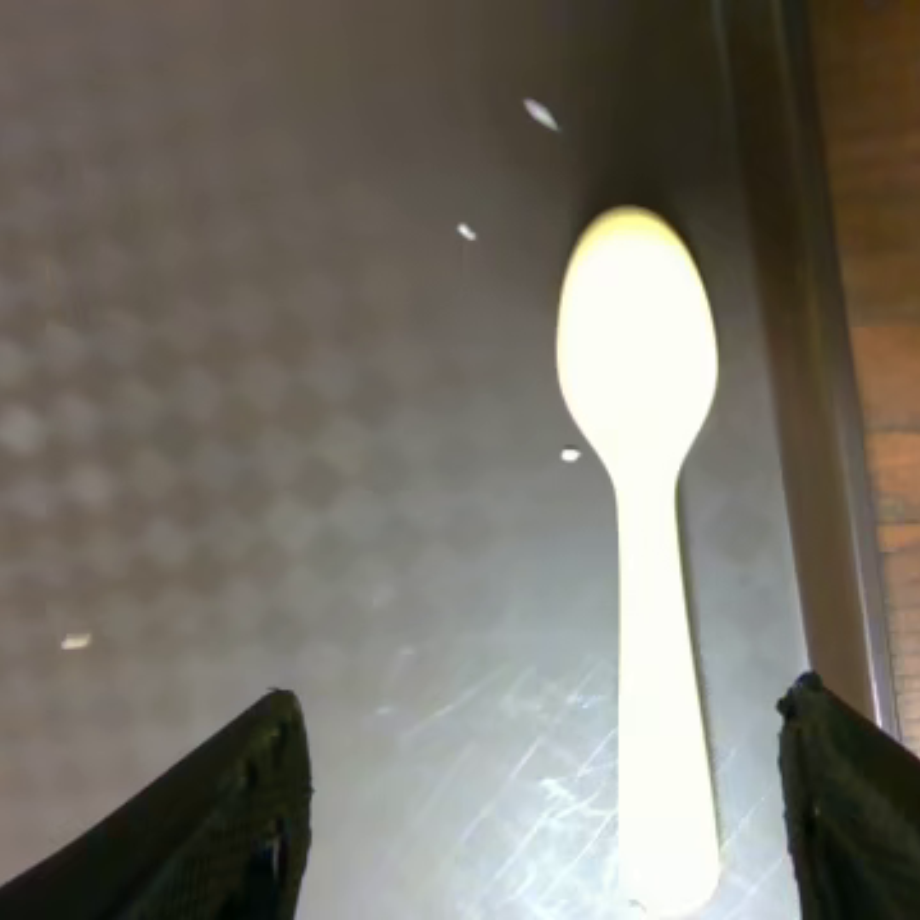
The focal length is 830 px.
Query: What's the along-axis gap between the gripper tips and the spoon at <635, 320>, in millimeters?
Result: 102 mm
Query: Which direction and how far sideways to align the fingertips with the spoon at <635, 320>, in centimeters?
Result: right by 2.2 cm
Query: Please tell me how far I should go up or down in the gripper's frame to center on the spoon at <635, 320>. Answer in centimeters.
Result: up by 2.4 cm
